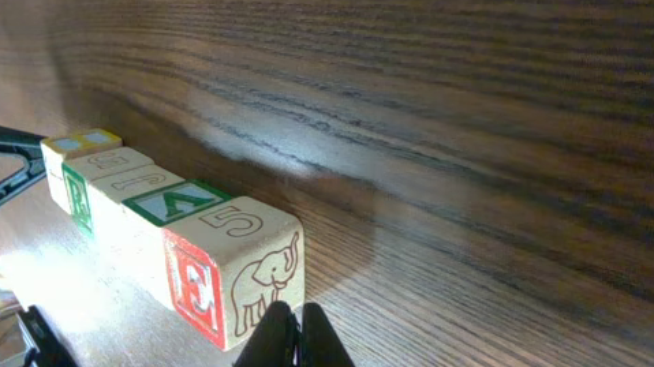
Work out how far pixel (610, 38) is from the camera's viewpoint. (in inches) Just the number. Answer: 2.7
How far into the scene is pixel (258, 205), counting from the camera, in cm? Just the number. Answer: 14.0
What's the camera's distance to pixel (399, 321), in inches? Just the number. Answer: 4.6
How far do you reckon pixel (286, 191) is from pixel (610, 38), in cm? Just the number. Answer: 8.8
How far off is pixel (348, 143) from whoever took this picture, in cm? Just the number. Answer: 11.0
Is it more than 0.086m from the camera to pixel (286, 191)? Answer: Yes.
